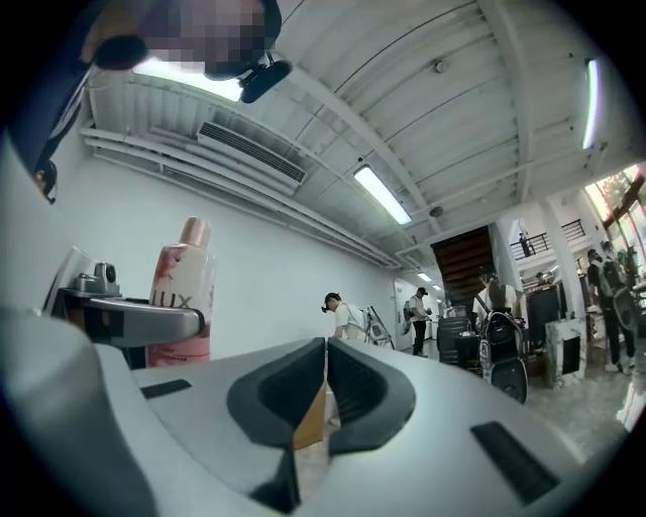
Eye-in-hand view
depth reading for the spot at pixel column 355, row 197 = 2.19 metres
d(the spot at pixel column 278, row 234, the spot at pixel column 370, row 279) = 2.33 metres
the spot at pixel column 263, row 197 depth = 1.79 metres
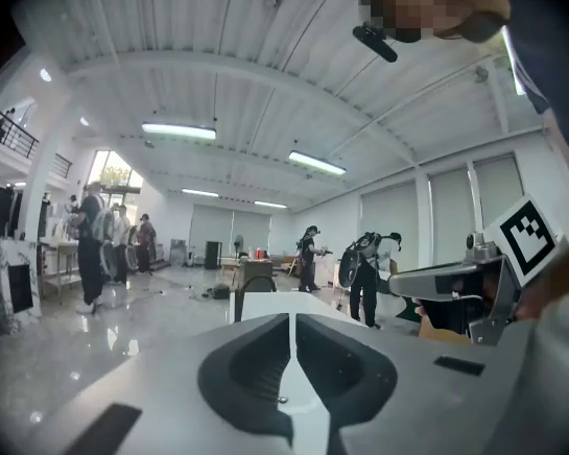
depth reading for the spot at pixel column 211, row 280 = 3.88 metres
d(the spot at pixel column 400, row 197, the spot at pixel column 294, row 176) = 2.64 metres
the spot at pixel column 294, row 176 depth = 4.17 metres
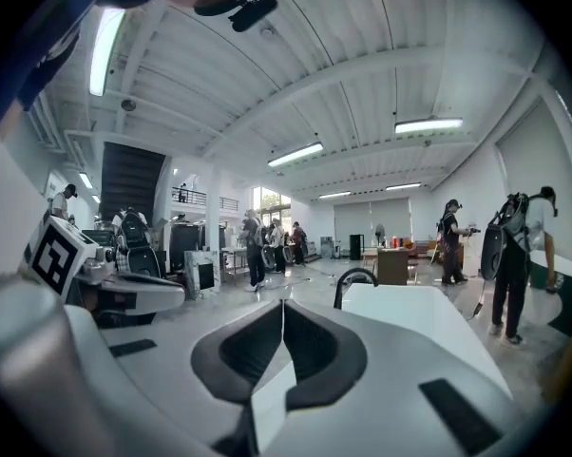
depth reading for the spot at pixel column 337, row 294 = 0.69 metres
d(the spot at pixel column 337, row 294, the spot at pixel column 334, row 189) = 4.75 metres
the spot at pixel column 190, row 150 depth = 2.33 metres
